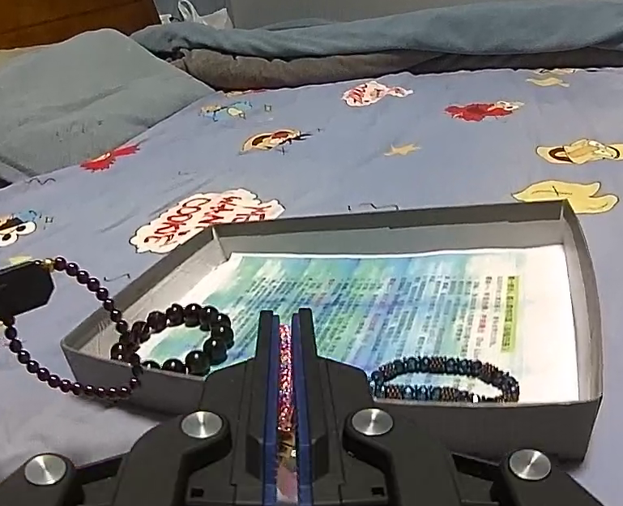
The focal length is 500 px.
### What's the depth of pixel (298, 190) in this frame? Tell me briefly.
Approximately 56.1 cm.

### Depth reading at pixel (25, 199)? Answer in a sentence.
It's roughly 69.5 cm from the lens.

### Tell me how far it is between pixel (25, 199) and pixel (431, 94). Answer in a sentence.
They're about 75.4 cm apart.

